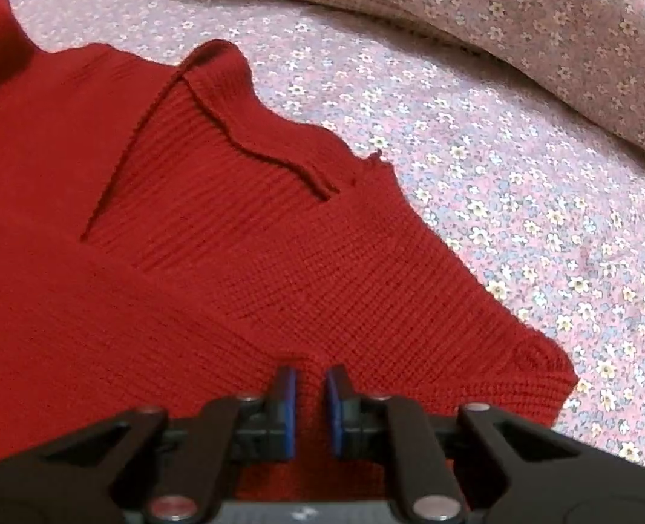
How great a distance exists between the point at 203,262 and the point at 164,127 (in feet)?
0.298

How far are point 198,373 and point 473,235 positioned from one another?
157 mm

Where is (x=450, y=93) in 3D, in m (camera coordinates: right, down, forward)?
(0.095, -0.124, 0.306)

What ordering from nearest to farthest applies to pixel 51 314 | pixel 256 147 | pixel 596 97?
pixel 51 314, pixel 256 147, pixel 596 97

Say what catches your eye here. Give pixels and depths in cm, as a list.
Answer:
- floral bedsheet [572,212]: 24.6 cm

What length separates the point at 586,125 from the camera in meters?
0.307

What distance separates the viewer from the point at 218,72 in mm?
250

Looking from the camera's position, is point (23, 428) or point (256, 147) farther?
point (256, 147)

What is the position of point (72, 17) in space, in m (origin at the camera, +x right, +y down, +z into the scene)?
(-0.251, -0.251, 0.355)

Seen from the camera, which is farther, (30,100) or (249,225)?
(30,100)

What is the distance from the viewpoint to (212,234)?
20.3cm

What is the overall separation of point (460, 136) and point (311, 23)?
177 millimetres

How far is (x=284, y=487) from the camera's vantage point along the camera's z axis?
0.400 feet

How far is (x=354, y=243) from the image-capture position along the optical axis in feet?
0.676

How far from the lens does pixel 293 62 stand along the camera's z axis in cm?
31.0

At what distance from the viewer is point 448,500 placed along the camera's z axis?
5.7cm

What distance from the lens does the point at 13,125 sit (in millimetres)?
233

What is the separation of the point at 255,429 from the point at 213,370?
5.6 centimetres
